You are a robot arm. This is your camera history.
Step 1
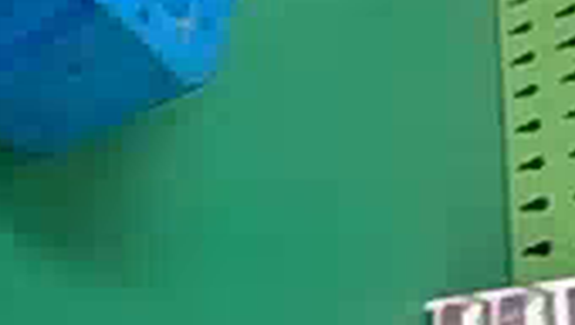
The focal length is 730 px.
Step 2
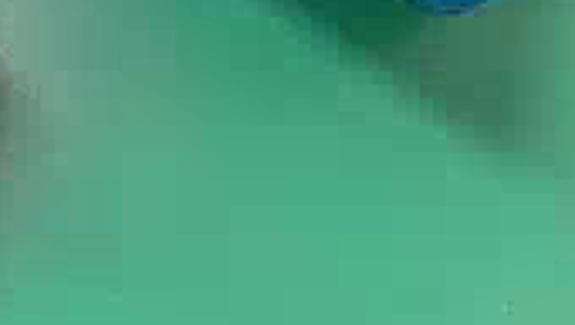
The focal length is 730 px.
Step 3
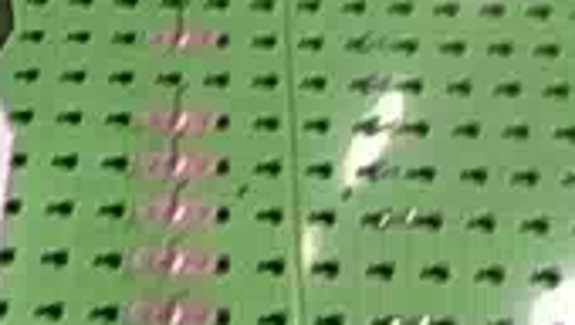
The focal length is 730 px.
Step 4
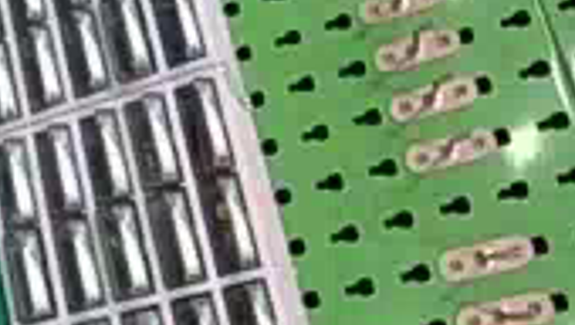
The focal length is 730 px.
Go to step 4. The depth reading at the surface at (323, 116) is 72 cm.
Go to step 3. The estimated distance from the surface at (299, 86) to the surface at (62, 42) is 25 cm.
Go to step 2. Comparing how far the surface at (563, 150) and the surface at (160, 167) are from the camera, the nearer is the surface at (160, 167).
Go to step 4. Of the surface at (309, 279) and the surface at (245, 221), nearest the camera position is the surface at (245, 221).
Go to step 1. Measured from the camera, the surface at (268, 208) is 45 cm away.
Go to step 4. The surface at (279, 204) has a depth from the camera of 71 cm.
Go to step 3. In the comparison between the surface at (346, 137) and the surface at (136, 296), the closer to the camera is the surface at (136, 296).
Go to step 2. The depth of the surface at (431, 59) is 27 cm.
